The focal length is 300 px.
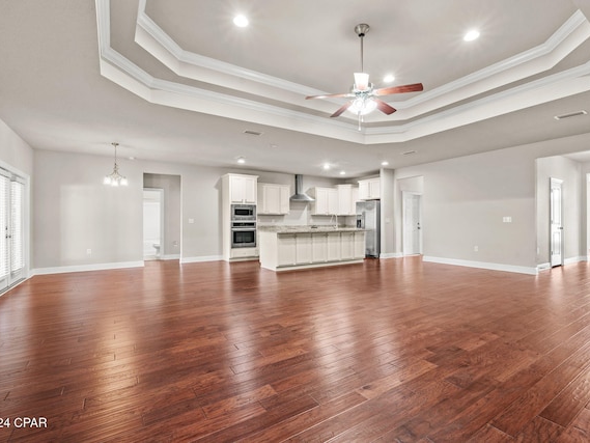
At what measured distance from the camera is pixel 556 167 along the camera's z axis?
6.85 meters

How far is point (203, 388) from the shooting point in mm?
2025

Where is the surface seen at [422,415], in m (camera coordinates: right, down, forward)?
(0.73, 1.10, 1.70)

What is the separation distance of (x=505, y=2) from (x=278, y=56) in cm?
231

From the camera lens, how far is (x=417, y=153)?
6.79 m

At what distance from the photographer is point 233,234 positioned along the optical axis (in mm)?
8281

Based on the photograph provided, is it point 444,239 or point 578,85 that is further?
point 444,239

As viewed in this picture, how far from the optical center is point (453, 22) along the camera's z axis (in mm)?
2978

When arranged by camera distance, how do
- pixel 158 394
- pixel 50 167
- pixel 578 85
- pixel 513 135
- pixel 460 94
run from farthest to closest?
pixel 50 167, pixel 513 135, pixel 460 94, pixel 578 85, pixel 158 394

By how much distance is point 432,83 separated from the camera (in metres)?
4.26

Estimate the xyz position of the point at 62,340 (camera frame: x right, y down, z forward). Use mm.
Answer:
(-2181, 1122, 2906)

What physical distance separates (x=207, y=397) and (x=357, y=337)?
147cm

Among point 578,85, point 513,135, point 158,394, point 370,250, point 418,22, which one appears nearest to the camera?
point 158,394

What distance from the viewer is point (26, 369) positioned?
2348 mm

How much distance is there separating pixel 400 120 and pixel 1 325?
617 cm

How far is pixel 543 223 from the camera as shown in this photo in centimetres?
653

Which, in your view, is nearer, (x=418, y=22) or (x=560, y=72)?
(x=418, y=22)

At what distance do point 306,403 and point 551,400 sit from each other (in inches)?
58.9

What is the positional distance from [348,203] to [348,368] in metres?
8.60

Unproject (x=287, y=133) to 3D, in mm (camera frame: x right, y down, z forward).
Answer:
(-117, -1501, 5139)

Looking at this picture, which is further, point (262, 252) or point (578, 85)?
point (262, 252)

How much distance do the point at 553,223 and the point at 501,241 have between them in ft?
4.76

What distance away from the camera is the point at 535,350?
8.23ft
